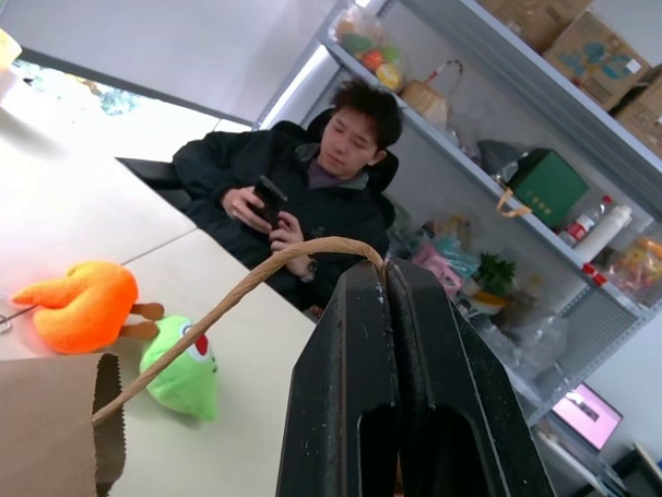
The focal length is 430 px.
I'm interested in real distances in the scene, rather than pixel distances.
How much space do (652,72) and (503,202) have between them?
65.4 centimetres

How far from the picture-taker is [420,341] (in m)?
0.066

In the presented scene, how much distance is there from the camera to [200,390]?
393 millimetres

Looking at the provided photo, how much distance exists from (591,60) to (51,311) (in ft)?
5.502

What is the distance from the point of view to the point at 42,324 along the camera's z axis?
366 mm

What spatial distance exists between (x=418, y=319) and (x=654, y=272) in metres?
1.785

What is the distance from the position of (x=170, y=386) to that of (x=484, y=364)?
36.2 cm

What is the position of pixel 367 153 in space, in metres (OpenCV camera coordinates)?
(0.101, -0.262, 1.190)

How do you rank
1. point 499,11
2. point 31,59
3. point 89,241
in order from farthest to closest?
point 499,11, point 31,59, point 89,241

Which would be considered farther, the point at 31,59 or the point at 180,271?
the point at 31,59

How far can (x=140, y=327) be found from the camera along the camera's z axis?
15.88 inches

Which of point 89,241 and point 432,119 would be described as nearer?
point 89,241

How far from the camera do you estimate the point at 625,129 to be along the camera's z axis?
54.66 inches

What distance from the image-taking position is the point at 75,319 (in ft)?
1.214

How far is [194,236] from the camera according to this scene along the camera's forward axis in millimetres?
703

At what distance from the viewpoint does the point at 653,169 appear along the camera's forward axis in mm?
1418

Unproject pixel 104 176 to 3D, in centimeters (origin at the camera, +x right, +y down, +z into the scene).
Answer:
(-34.2, -10.9, 65.1)

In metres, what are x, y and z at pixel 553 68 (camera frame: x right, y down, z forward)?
(0.738, -0.600, 1.405)

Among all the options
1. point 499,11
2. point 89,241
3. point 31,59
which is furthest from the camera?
point 499,11

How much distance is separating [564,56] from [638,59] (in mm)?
236

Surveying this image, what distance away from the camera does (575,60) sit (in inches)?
56.09

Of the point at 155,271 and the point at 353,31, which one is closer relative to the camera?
the point at 155,271

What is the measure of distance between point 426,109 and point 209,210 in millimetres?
937
